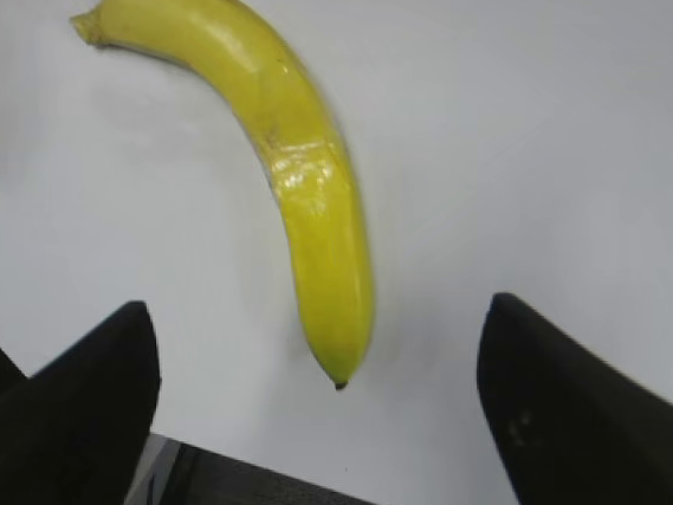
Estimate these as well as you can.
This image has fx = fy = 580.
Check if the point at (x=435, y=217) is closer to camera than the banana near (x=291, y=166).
No
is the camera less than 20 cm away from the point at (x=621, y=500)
Yes
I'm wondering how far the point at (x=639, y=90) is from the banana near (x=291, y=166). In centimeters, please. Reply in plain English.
15.9 cm or so.
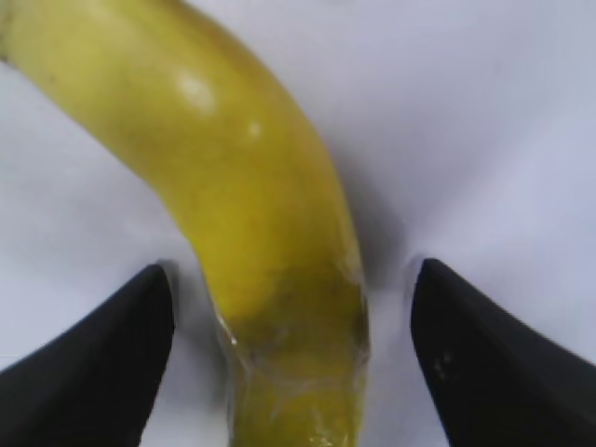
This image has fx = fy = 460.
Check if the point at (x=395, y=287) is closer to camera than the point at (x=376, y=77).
No
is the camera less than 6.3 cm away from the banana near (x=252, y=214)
No
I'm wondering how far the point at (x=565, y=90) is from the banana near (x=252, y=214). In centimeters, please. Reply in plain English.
8.5 cm or so.
